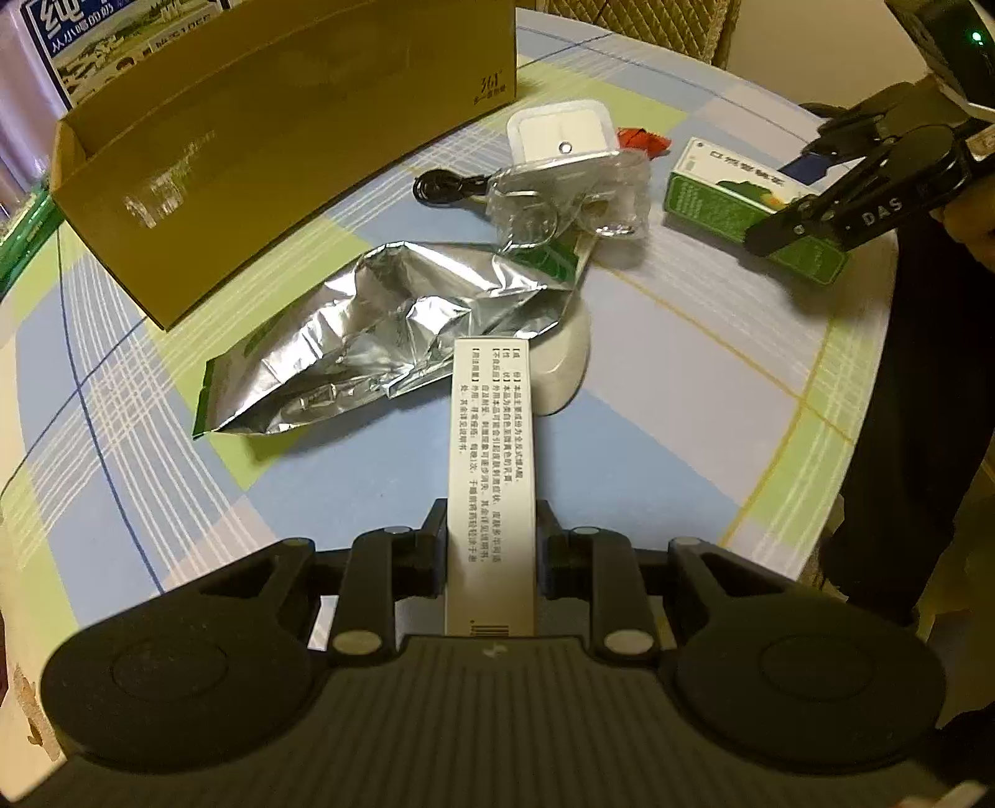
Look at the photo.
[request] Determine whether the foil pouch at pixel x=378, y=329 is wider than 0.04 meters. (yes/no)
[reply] yes
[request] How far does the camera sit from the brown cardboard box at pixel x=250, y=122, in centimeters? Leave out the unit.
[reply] 19.6
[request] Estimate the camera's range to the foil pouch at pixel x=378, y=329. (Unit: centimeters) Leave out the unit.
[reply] 18.9
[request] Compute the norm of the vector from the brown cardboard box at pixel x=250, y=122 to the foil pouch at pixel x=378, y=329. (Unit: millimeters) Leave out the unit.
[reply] 151
